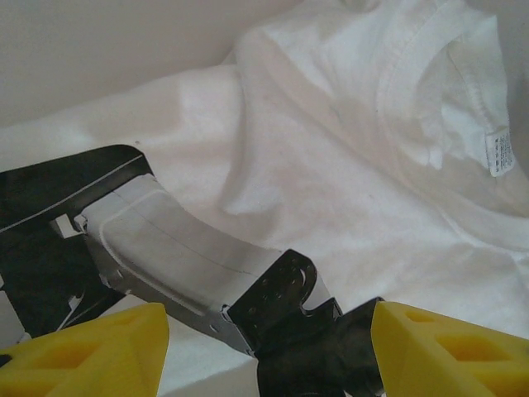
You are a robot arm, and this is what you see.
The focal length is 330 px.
fingertip move to the collar at (413, 83) (L/R, U/D, F/B) (centimeters; use signs: + is right and down and forward) ... [9.3, -4.9, 15.1]
